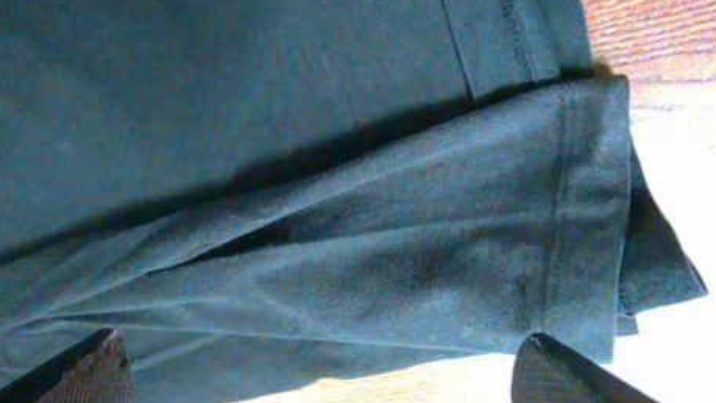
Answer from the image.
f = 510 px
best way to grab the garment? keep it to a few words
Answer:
pinch a raised fold gently
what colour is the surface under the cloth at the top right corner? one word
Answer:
brown
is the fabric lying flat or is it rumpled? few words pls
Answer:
rumpled, with loose folds
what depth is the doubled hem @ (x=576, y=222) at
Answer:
about 21.4 centimeters
